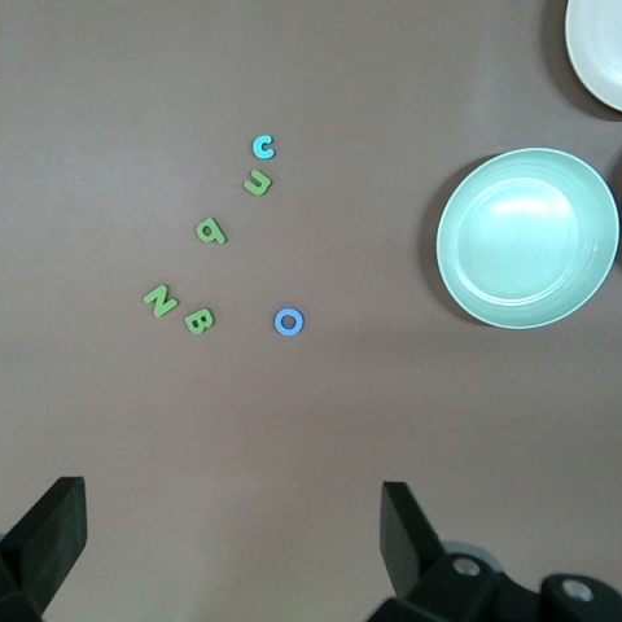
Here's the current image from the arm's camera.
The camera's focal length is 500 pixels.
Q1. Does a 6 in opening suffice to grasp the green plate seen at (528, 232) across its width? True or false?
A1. False

